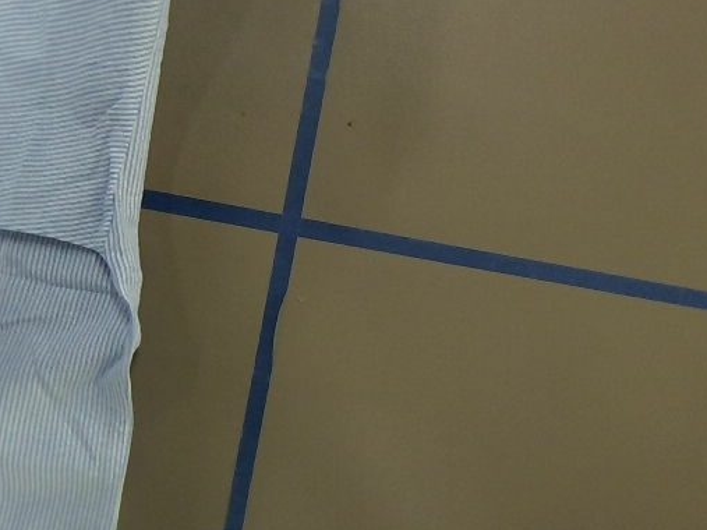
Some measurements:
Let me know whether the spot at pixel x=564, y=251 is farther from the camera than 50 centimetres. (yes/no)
No
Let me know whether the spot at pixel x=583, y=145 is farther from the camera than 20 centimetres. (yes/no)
Yes
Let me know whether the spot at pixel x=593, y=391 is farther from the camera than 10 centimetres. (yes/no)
Yes
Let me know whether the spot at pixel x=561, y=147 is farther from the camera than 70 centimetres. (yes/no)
No
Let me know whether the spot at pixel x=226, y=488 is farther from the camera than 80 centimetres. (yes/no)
No
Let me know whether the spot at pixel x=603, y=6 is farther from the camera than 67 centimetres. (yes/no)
No
